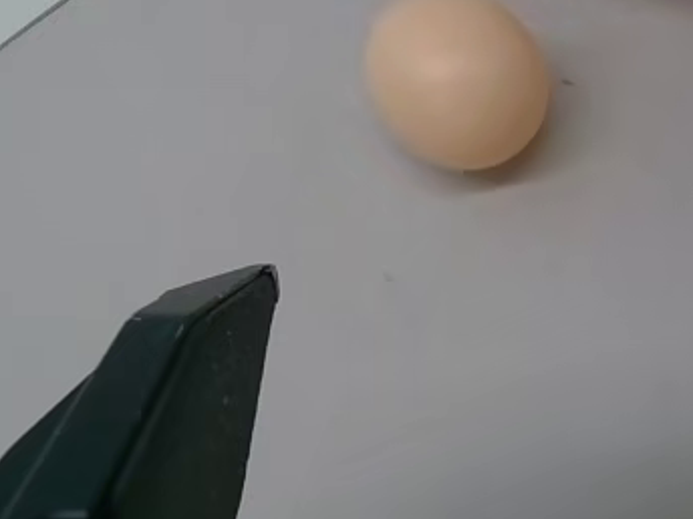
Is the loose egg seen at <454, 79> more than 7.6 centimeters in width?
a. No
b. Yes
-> a. No
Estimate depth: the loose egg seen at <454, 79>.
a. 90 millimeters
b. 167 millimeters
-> b. 167 millimeters
